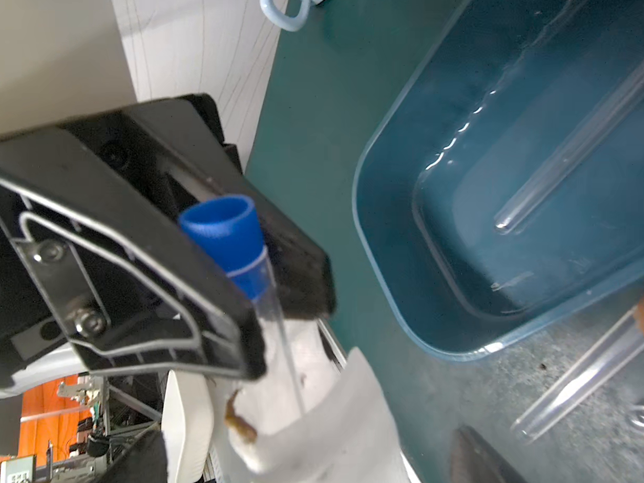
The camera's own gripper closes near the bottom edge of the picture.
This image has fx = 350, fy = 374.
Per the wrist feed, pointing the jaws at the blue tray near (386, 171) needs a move up.
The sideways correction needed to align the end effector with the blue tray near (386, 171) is 61 mm right.
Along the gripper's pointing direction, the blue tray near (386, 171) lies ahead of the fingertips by 218 mm.
